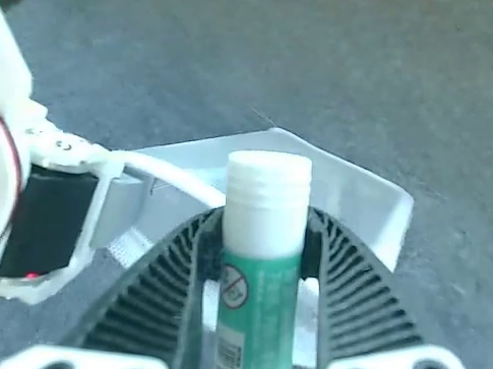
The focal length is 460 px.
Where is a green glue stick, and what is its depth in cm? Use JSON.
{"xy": [264, 286], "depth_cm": 11.9}
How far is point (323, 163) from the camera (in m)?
0.387
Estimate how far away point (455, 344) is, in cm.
29.2
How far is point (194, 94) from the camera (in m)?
0.456
